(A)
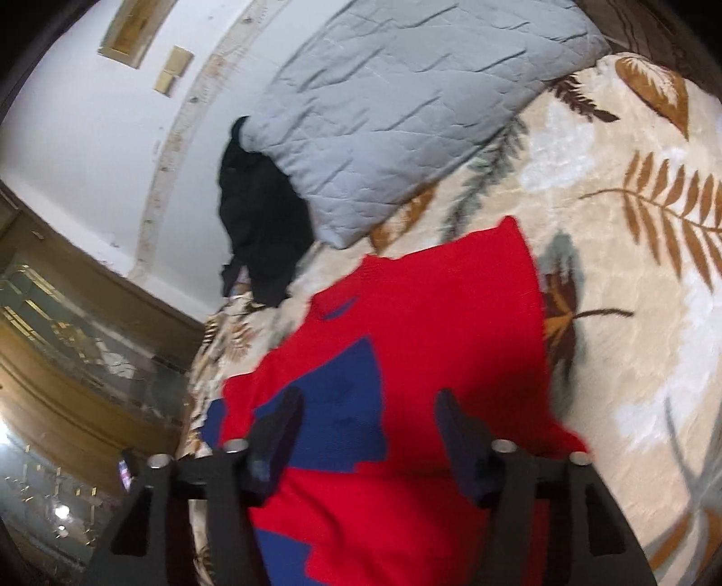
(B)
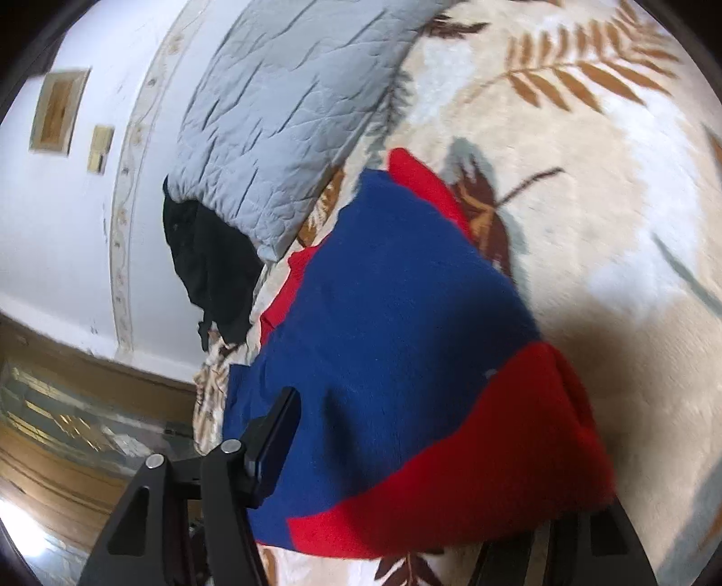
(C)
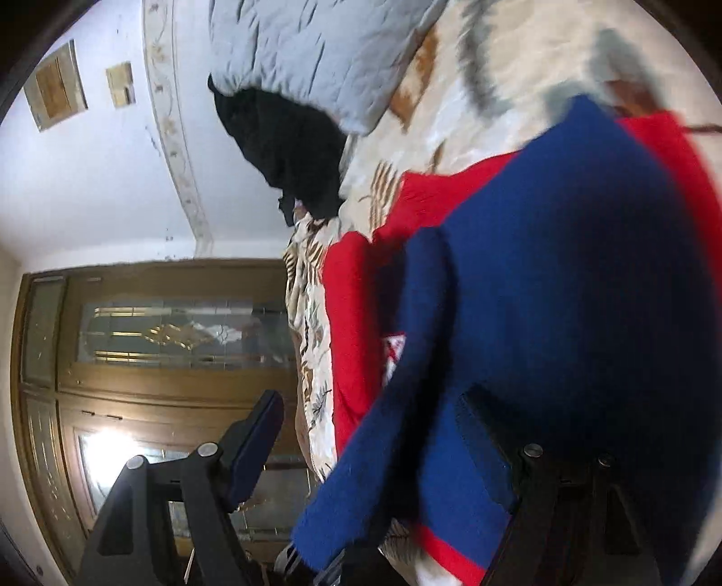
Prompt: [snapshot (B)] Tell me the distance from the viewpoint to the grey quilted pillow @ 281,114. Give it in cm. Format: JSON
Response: {"answer_cm": 26.4}

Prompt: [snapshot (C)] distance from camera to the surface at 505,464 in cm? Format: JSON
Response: {"answer_cm": 6.3}

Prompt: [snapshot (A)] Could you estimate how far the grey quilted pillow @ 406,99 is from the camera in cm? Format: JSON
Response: {"answer_cm": 25.6}

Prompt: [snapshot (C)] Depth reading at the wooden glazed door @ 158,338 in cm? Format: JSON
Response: {"answer_cm": 113.6}

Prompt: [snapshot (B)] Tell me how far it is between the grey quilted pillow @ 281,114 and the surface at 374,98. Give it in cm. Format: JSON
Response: {"answer_cm": 11.6}

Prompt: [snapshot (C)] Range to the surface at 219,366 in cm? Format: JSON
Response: {"answer_cm": 121.4}

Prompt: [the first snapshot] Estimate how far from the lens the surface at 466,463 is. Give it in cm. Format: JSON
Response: {"answer_cm": 7.3}

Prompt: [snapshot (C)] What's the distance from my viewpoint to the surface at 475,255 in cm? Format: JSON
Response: {"answer_cm": 13.4}

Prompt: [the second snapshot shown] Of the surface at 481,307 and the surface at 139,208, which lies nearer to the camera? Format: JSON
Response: {"answer": "surface at 481,307"}

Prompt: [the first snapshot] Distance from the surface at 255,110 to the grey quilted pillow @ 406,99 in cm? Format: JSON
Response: {"answer_cm": 29.6}

